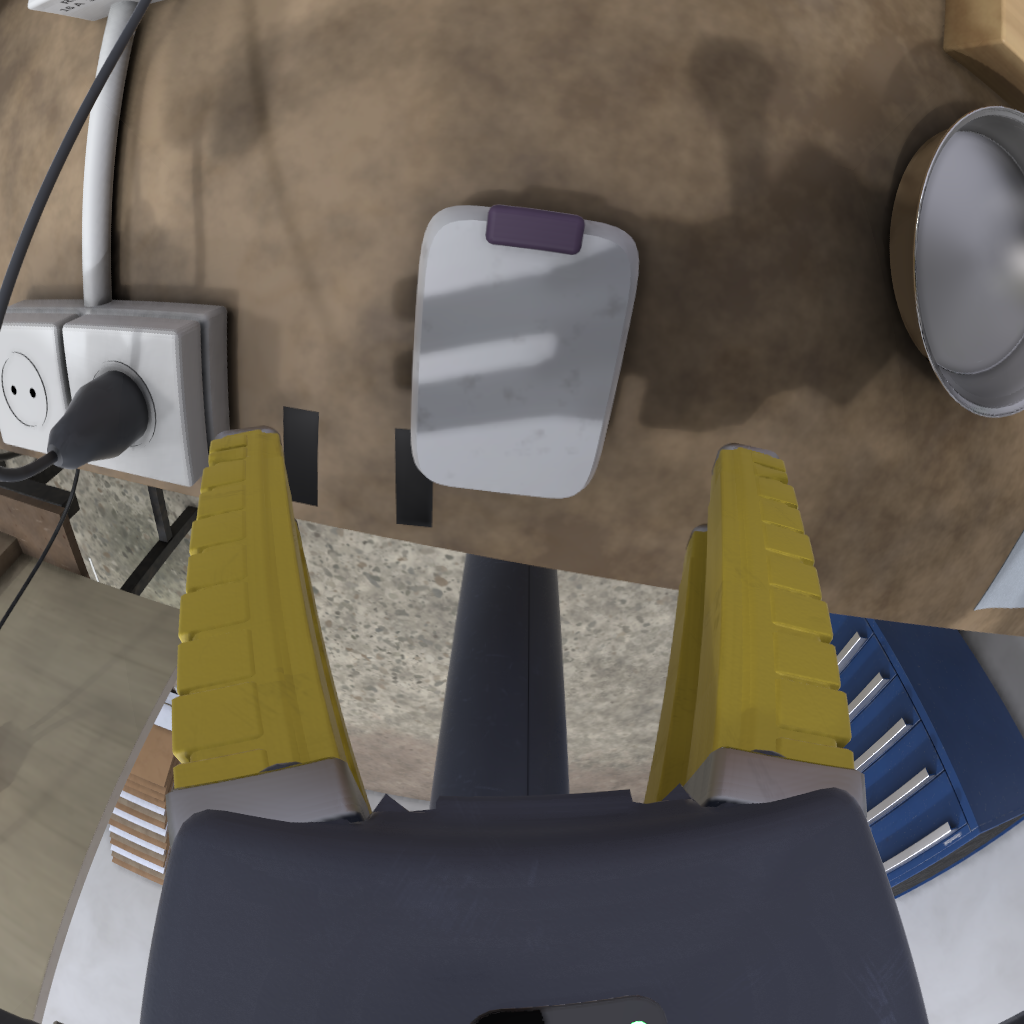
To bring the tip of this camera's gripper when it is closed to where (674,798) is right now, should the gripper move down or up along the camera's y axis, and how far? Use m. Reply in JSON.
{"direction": "down", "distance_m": 0.042}

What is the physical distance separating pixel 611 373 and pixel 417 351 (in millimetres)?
71

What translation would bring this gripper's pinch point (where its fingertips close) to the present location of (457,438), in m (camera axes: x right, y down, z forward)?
(-0.018, -0.023, 0.045)

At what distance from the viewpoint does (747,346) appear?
20.1 cm

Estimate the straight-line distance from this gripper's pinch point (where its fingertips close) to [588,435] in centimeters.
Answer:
5.9

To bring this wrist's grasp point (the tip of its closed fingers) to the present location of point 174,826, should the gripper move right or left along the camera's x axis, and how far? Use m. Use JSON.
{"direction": "left", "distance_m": 0.037}

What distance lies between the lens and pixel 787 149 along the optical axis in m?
0.149

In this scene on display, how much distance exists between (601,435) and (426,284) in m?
0.086

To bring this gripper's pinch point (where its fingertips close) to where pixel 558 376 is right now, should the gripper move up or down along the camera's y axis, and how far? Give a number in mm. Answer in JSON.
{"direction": "up", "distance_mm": 43}

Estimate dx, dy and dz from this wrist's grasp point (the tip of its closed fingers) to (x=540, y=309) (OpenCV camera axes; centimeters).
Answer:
(1.3, -6.4, 1.7)

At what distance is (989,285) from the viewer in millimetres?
155

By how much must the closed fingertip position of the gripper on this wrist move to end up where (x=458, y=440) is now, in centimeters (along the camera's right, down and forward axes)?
(-1.7, -2.2, 4.6)

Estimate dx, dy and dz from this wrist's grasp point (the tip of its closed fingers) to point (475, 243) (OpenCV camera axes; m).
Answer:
(-0.009, -0.083, 0.004)

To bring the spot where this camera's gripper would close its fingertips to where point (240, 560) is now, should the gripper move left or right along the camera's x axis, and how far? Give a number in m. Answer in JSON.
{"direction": "left", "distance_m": 0.046}

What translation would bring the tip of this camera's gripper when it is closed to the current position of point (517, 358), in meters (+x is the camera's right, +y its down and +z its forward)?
(0.005, -0.049, 0.027)

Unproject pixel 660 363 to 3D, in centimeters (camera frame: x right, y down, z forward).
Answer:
(6.5, -6.5, 20.8)

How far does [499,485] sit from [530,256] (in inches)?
3.55

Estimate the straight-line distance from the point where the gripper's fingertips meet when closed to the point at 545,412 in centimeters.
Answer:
5.2

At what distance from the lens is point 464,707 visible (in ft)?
1.712

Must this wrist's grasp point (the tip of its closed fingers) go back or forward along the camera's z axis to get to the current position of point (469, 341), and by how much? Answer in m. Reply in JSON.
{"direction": "forward", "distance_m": 0.024}
